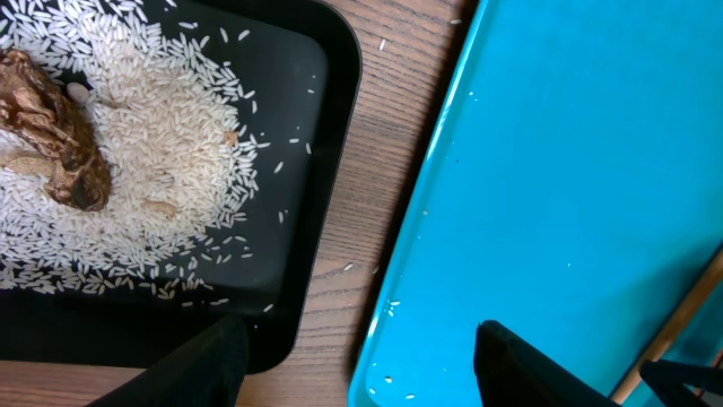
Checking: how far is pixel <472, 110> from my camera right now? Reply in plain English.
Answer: The z-distance from the camera to pixel <472, 110> is 0.210 m.
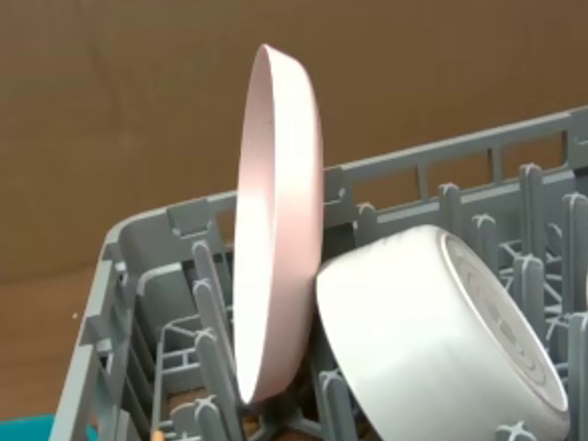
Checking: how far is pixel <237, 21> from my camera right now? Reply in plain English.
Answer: The z-distance from the camera to pixel <237, 21> is 0.554 m.
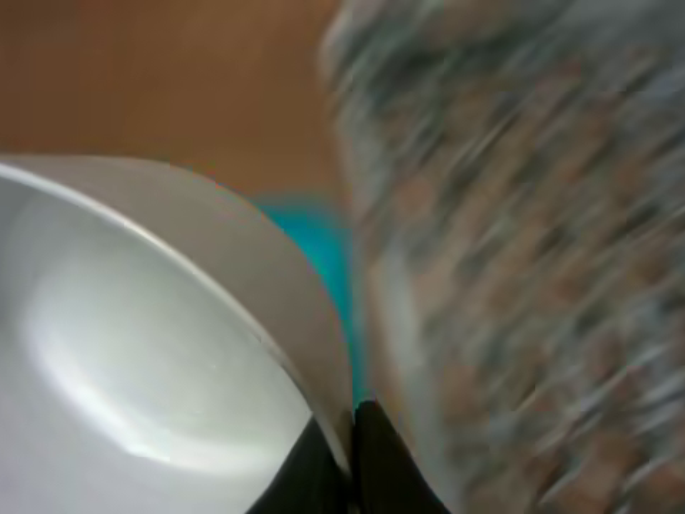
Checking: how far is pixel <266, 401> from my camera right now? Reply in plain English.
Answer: The z-distance from the camera to pixel <266, 401> is 0.128 m.
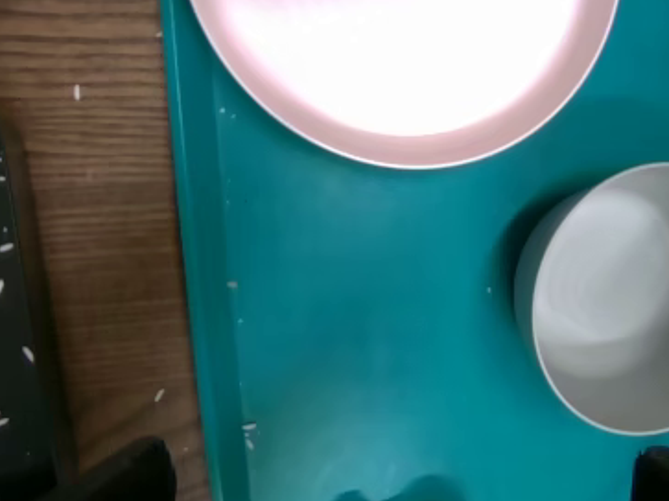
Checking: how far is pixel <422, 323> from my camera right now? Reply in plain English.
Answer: The z-distance from the camera to pixel <422, 323> is 0.280 m.
